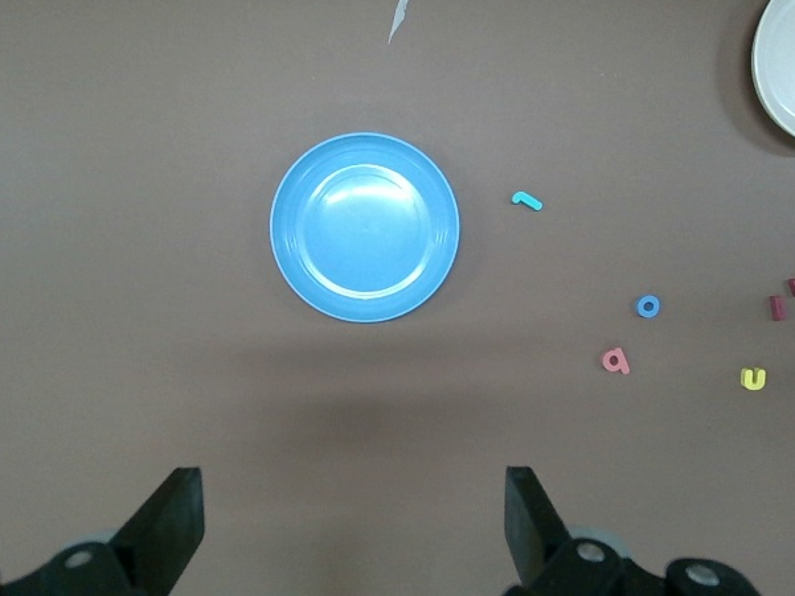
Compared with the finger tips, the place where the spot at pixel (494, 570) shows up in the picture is lower.
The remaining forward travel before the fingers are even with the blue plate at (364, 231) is 396 mm.
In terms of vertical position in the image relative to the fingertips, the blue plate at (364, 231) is further up.
